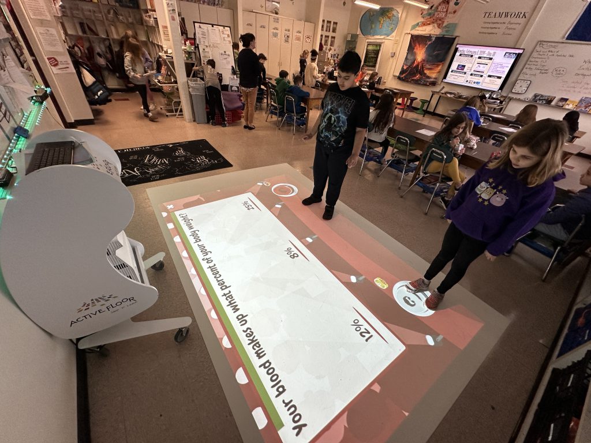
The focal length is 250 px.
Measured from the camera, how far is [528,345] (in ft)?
5.65

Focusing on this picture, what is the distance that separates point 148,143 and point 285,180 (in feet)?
8.00

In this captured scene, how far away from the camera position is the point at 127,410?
1257 millimetres

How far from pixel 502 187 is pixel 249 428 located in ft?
5.87

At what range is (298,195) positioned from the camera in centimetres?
307

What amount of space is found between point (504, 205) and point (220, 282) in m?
1.86

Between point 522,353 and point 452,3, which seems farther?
point 452,3

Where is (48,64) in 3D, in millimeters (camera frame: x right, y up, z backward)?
(-3766, 2386, -3789)

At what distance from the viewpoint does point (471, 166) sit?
116 inches

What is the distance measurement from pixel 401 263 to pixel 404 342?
31.9 inches

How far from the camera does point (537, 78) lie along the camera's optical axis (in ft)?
19.0

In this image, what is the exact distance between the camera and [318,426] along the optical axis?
124 centimetres

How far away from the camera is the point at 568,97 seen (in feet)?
18.1

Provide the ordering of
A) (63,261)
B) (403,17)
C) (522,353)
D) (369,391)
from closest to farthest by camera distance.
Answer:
1. (63,261)
2. (369,391)
3. (522,353)
4. (403,17)

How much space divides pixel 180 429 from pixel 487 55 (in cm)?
914

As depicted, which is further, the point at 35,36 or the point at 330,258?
the point at 35,36

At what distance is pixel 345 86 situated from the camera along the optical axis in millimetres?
2010

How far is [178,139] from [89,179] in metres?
3.75

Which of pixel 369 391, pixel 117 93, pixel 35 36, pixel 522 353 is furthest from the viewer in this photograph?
pixel 117 93

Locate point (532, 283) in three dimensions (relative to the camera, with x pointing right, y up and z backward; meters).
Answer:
(2.14, -0.56, -2.25)

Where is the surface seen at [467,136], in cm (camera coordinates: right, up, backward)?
(198, 97, -287)

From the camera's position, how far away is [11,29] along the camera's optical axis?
2947 mm

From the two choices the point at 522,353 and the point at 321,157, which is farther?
the point at 321,157
